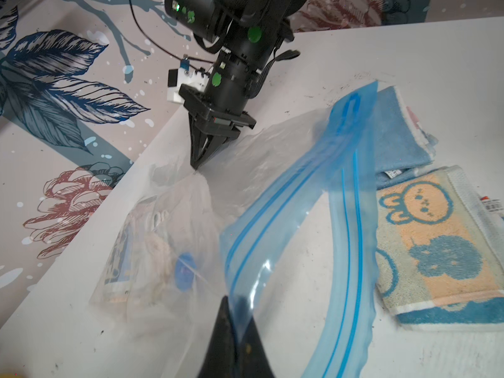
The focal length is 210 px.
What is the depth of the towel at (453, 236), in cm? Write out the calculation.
True size ≈ 15.0 cm
Opposite edges: (450, 167), (458, 315)
Size in pixels = √((458 − 450)² + (315 − 167)²) = 148 px
Depth = focal length × true size ÷ size in pixels = 210 × 15.0 ÷ 148 = 21.3 cm
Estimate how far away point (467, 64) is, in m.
0.34
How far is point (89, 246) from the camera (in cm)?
48.8
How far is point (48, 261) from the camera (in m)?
0.53
